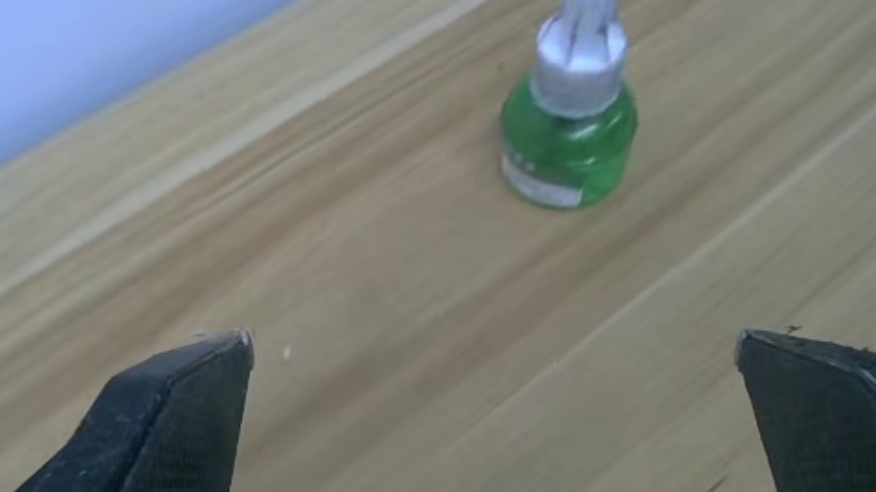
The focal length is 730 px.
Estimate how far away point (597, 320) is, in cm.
23.0
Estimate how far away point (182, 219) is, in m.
0.27
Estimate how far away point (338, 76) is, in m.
0.30
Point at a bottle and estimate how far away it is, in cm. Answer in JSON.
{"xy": [568, 118], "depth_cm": 22.1}
